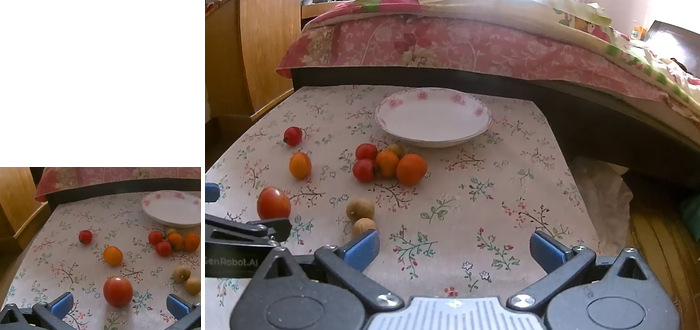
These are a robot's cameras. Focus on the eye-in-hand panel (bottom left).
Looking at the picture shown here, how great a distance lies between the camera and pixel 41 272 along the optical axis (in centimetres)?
27.5

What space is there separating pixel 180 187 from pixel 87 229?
0.347m

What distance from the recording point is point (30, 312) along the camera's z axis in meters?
0.087

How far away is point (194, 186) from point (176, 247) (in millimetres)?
325

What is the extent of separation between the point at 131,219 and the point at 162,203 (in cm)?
10.9

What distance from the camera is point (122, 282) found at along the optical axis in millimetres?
181

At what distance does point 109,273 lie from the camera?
24.3 cm

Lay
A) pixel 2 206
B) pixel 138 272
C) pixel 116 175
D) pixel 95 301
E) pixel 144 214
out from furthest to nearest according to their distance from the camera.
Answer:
pixel 2 206
pixel 116 175
pixel 144 214
pixel 138 272
pixel 95 301

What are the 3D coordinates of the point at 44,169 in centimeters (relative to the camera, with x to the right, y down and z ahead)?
(-22.5, -30.8, 47.5)

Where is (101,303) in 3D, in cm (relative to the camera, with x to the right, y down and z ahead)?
(0.0, 8.2, 20.3)

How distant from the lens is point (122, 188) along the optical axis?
0.454 m

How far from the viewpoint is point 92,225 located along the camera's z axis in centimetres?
36.4

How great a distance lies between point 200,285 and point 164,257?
89 millimetres

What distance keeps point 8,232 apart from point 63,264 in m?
0.671

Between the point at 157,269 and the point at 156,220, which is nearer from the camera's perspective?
the point at 157,269

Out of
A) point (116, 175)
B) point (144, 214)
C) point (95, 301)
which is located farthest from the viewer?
point (116, 175)

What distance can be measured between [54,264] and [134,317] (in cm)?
18.4

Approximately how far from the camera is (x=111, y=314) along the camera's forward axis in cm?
18.8

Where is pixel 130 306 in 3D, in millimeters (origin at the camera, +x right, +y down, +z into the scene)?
(41, 83, 191)

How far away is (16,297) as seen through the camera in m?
0.235

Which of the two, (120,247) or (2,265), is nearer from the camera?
(120,247)

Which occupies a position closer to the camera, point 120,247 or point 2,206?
point 120,247

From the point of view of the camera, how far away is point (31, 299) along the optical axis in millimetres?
229
